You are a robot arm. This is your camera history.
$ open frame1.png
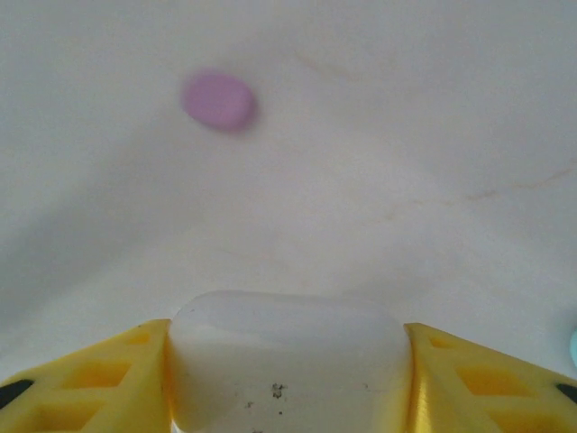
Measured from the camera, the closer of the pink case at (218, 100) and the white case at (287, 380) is the white case.
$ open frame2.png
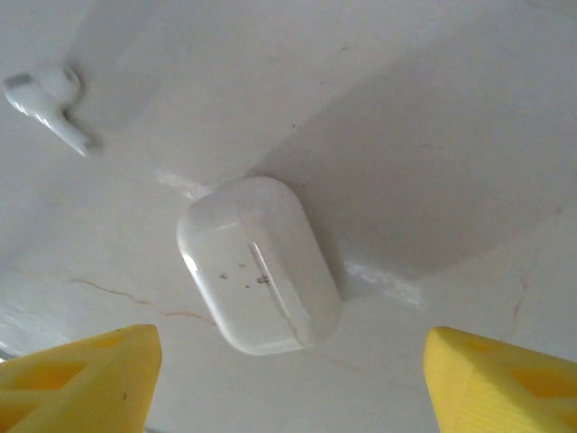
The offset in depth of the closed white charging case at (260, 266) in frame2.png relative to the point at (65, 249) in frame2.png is -4 cm.
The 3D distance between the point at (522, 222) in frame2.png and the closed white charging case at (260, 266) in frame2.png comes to 8 cm.
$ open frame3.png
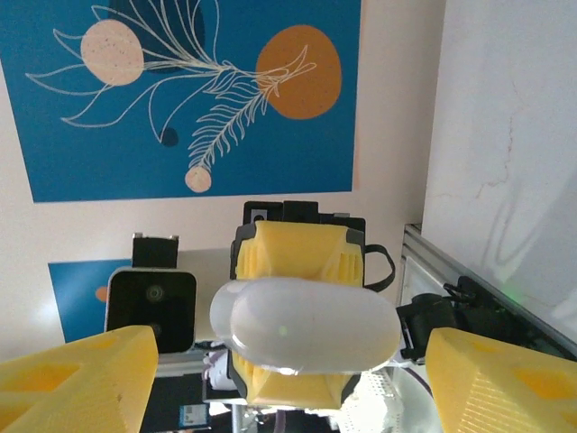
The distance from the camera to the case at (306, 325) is 9 cm.
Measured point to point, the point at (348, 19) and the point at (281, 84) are 16 cm apart.
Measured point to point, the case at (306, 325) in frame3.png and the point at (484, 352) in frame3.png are 4 cm apart.
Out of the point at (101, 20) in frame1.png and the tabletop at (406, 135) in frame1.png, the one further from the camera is the point at (101, 20) in frame1.png.
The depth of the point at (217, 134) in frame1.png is 29 cm.
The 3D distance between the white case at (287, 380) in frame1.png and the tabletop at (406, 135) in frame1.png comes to 21 cm.
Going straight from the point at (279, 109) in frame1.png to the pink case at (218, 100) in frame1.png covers 5 cm.
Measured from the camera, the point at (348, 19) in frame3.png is 63 cm away.
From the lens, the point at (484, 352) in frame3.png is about 7 cm away.
